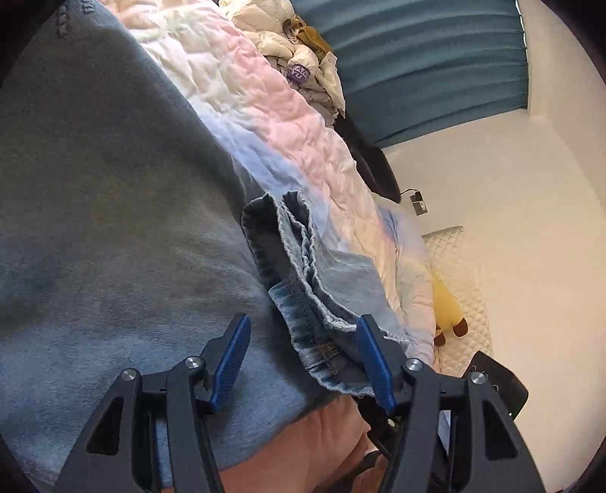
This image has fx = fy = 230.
The spot at <214, 197> sits 6.1 inches from the camera.
Looking at the spot at <158, 285> and the spot at <349, 376>, the one further back is the spot at <349, 376>.
The Euclidean distance from the spot at <209, 226> to the spot at <158, 285> measures 2.1 inches.
